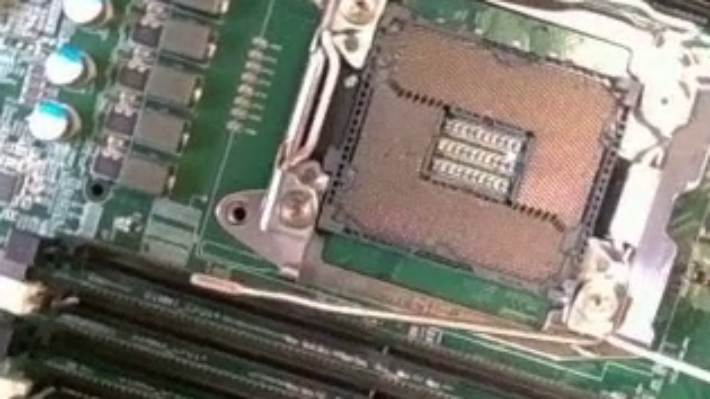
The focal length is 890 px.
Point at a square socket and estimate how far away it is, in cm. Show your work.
Pixel: (472, 154)
Edges: (350, 114), (601, 196)
Span in the image = √((601 − 350)² + (196 − 114)²) = 264 px
Physical span ≈ 5.8 cm
Distance = focal length × physical span ÷ span in the image = 890 × 5.8 ÷ 264 = 19.6 cm
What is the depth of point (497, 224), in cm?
19.7
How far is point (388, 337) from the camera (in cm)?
19.9
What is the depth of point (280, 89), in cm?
19.8
